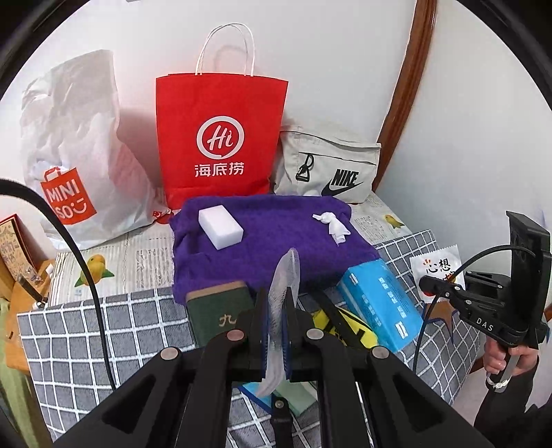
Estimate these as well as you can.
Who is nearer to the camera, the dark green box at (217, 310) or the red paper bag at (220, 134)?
the dark green box
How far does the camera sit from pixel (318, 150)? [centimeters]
about 44.2 centimeters
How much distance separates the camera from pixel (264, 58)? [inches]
about 13.9 inches
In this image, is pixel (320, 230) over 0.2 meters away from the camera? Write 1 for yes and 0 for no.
1
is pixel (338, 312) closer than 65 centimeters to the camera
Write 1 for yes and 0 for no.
1
